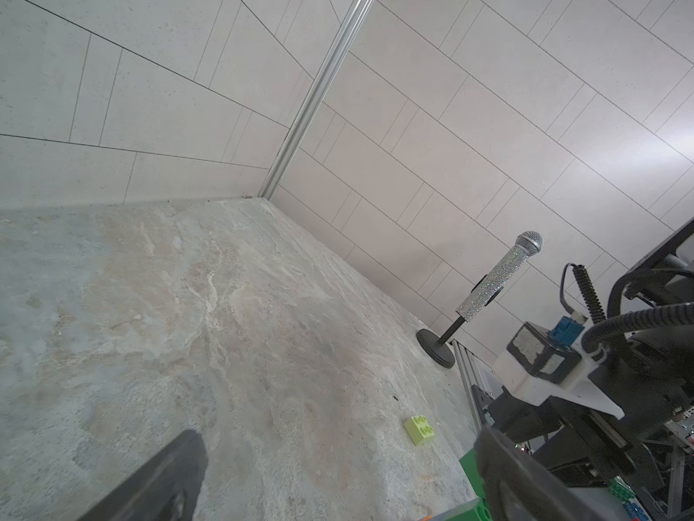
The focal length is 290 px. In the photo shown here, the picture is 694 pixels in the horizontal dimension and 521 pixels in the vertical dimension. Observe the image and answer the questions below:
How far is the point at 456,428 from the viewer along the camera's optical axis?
50.5cm

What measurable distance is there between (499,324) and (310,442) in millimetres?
726

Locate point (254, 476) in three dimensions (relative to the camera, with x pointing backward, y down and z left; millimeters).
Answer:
(-259, 182, 84)

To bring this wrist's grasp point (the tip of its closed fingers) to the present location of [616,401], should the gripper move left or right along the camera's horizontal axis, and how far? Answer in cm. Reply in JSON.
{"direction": "right", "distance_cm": 21.6}

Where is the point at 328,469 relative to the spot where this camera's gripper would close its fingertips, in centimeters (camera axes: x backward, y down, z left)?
(-20.8, 15.3, 1.9)

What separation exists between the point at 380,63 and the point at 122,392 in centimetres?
80.6

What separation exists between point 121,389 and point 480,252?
0.81 meters

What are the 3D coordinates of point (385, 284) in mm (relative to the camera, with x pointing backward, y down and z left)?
(-888, 70, -118)

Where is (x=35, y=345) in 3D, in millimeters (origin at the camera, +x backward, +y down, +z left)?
(-241, 66, 261)

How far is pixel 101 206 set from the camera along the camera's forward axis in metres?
0.41

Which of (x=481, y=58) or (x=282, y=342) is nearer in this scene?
(x=282, y=342)

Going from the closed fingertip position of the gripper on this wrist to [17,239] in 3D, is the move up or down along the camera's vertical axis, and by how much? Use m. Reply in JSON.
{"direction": "up", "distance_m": 0.074}

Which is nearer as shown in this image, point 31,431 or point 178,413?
point 31,431

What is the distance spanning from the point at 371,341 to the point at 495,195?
0.51 meters

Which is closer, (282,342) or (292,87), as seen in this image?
(282,342)

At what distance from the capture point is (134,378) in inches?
10.43

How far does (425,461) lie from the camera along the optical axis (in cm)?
39.6

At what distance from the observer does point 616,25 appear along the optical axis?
2.101ft

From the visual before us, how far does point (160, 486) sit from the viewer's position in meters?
0.07

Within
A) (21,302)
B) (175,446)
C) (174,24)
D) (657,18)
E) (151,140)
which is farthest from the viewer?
(657,18)

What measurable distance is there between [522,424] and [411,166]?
64.7 cm

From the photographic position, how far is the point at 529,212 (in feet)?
2.50

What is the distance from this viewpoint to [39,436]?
20.0cm

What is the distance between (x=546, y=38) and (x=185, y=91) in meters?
0.77

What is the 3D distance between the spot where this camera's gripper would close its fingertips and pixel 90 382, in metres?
0.27

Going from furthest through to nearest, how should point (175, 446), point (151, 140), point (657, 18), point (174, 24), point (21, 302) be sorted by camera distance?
point (657, 18) > point (151, 140) > point (174, 24) > point (21, 302) > point (175, 446)

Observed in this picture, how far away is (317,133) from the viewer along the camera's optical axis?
81.7 centimetres
